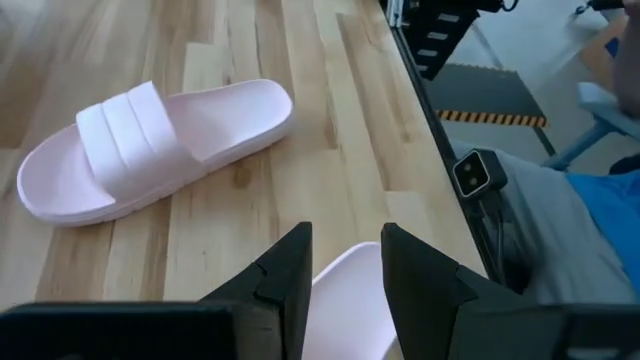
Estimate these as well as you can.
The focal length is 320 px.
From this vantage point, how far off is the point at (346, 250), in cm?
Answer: It's roughly 32.8cm from the lens.
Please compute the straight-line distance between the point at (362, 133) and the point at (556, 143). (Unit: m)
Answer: They're about 2.247m apart.
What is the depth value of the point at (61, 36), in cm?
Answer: I'd say 37.8cm.
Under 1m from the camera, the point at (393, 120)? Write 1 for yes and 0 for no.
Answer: 1
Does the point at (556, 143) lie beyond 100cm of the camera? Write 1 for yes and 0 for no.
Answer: 1
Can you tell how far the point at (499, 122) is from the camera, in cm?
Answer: 205.3cm, roughly.
